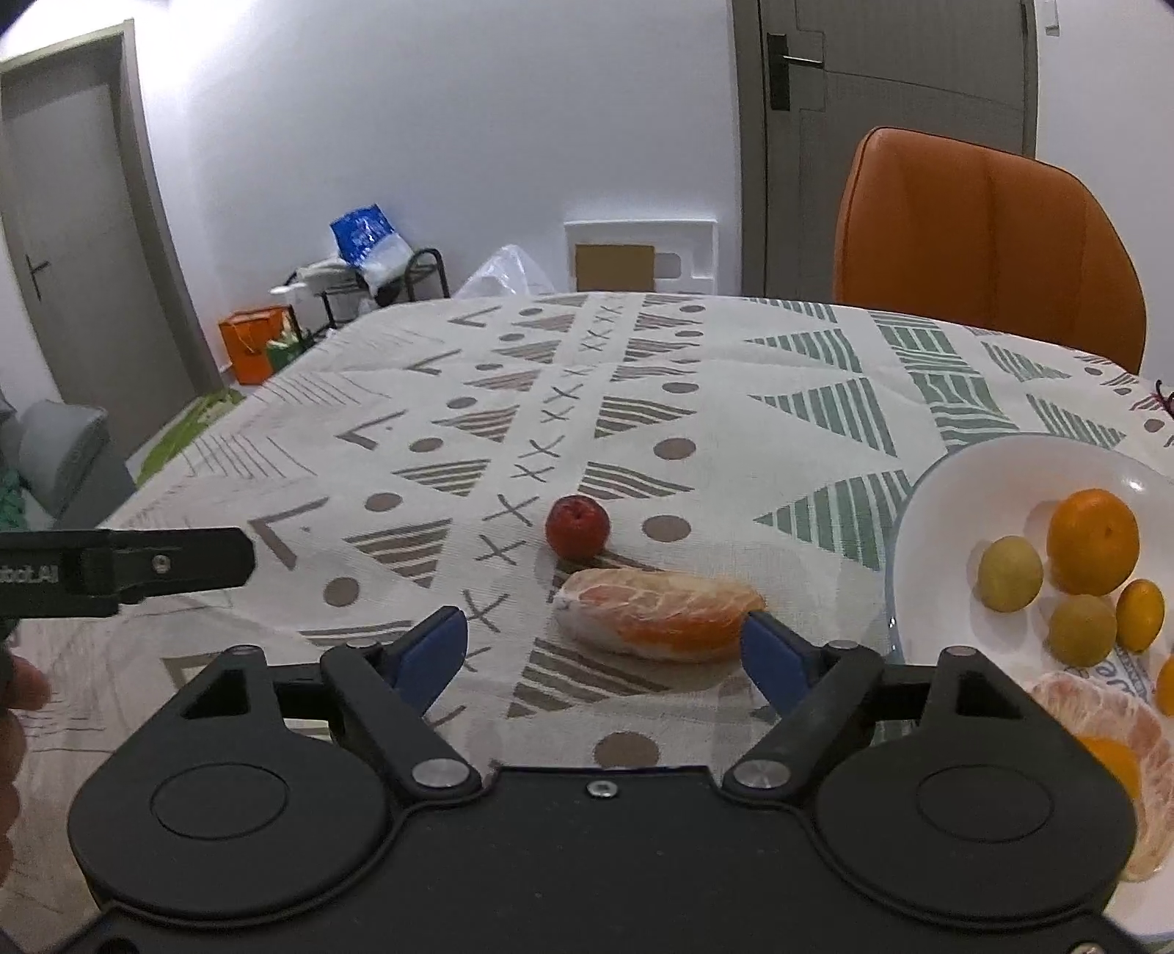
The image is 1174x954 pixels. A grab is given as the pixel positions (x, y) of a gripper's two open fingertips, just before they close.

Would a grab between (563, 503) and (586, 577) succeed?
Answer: Yes

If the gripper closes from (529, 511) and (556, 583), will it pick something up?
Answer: No

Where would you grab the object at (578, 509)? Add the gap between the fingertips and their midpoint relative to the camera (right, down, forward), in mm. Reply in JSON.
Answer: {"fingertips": [[519, 547], [638, 527]], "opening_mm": 46, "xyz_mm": [-9, 20, 205]}

